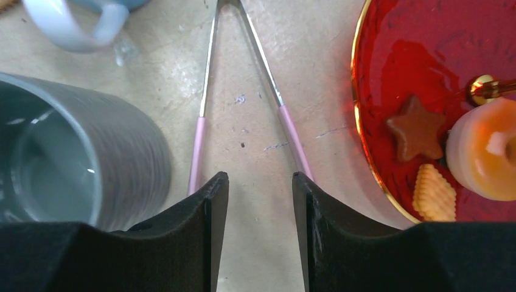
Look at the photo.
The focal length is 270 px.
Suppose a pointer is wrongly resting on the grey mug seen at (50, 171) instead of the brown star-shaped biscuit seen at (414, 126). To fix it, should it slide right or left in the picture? Right.
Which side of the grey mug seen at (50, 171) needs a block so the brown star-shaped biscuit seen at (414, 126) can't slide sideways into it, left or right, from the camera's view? Right.
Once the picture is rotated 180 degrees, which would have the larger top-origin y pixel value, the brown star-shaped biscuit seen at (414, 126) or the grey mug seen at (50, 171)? The brown star-shaped biscuit.
